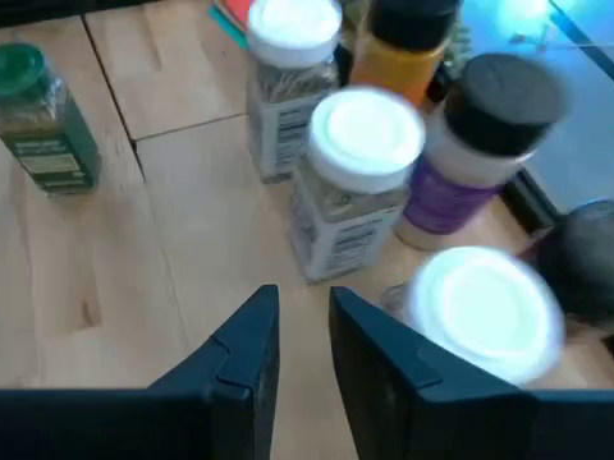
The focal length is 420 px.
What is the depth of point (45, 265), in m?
0.296
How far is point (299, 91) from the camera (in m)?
0.214
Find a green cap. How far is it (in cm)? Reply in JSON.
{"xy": [8, 74], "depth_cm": 23.9}
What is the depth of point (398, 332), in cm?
7.6
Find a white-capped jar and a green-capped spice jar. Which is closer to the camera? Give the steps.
White-capped jar: at (366, 128), depth ≈ 16.2 cm
Green-capped spice jar: at (33, 114), depth ≈ 25.0 cm
Depths: 16.2 < 25.0
Closer to the camera: white-capped jar
